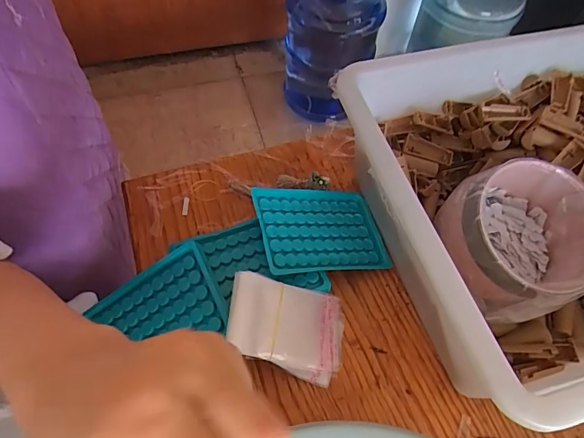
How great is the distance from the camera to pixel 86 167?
1.334 feet

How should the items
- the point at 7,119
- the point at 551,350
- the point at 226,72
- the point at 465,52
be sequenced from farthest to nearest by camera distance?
1. the point at 226,72
2. the point at 465,52
3. the point at 551,350
4. the point at 7,119

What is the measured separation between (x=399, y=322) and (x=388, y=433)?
0.528 ft

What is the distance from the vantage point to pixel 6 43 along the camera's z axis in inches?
11.17

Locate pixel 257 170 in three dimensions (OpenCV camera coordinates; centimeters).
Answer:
(-4.0, -5.5, 48.1)

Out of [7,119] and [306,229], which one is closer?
[7,119]

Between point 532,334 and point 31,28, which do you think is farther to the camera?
point 532,334

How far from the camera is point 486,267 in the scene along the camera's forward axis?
12.92 inches

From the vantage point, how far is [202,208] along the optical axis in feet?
1.482

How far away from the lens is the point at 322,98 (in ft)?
3.869

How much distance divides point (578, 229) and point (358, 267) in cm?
19.1

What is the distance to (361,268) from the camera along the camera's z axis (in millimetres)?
407

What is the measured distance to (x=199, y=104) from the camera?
4.188ft

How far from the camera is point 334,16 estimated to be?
932mm

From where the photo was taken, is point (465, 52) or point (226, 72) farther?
point (226, 72)

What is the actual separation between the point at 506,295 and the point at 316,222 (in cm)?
17.9

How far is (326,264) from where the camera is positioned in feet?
1.287

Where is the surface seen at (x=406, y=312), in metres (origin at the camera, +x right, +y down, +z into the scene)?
(0.108, 0.088, 0.395)

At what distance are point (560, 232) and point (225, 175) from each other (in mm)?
333

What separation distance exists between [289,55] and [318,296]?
80.1 cm

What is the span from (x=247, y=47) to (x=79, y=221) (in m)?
1.092

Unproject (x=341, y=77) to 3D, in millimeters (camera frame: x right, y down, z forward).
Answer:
(46, -130, 389)

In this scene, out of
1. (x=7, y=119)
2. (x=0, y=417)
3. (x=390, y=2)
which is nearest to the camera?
(x=0, y=417)
